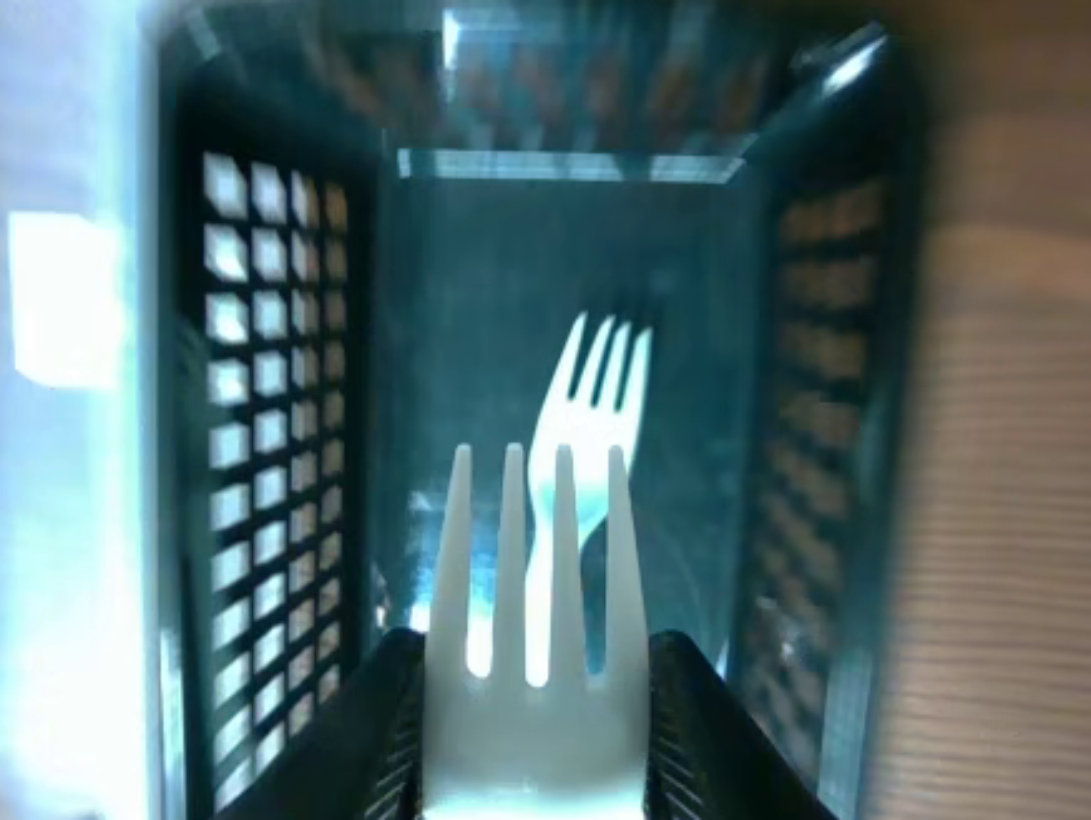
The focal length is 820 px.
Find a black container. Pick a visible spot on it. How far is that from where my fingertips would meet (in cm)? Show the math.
Where the fingertips would meet: pixel (528, 696), depth ~ 9.5 cm
Black container: pixel (607, 144), depth ~ 19.1 cm
Ahead = object depth - fingertip depth = 19.1 - 9.5 = 9.6 cm
Right of the fingertips ~ 1.8 cm
Down from the fingertips ~ -9.4 cm
Total distance = sqrt(ahead**2 + right**2 + down**2) = sqrt(9.6**2 + 1.8**2 + (-9.4)**2) = 13.6 cm
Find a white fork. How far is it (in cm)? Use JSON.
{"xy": [592, 426], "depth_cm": 21.1}
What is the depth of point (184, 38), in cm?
12.6
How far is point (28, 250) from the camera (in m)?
0.230
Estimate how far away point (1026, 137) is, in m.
0.189
